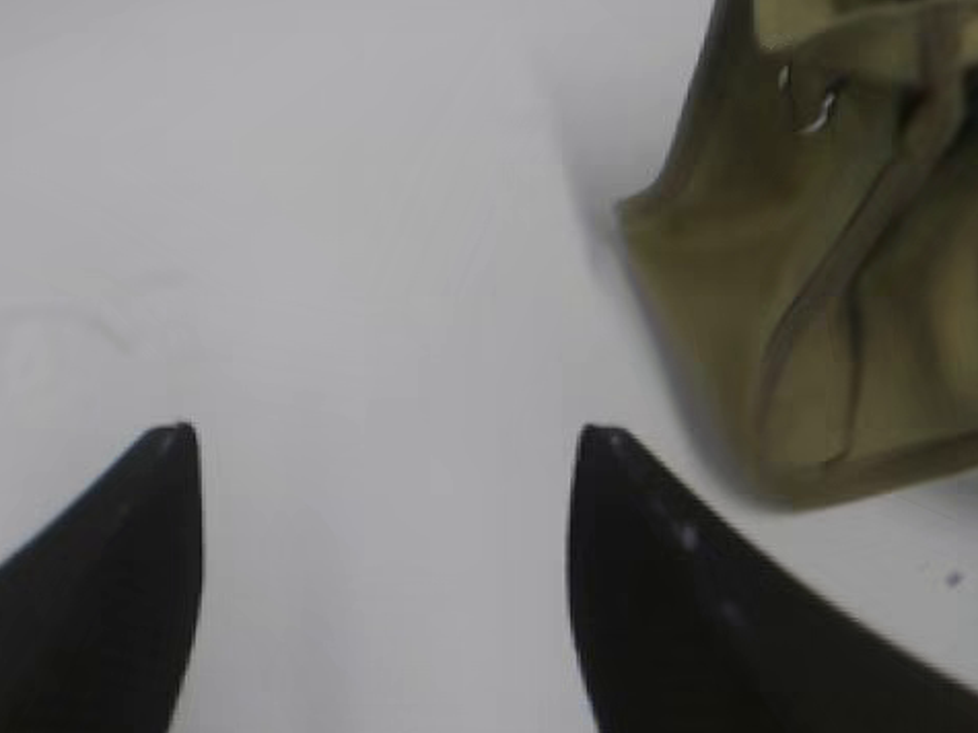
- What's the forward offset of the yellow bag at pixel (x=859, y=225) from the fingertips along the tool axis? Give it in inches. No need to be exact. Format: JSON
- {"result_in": 7}
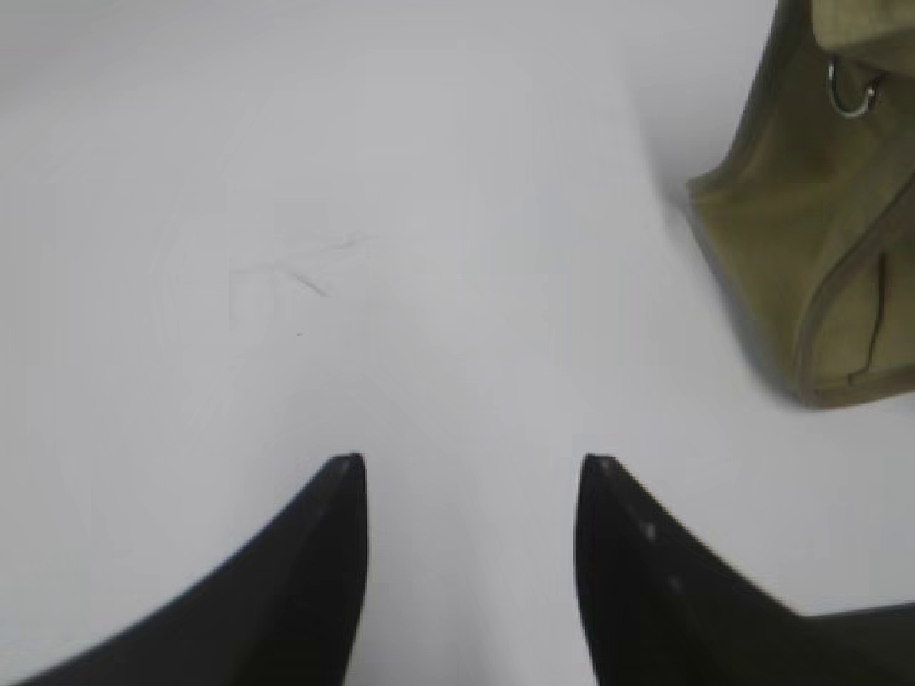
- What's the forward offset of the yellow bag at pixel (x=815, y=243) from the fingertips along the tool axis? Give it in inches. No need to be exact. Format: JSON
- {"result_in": 9}
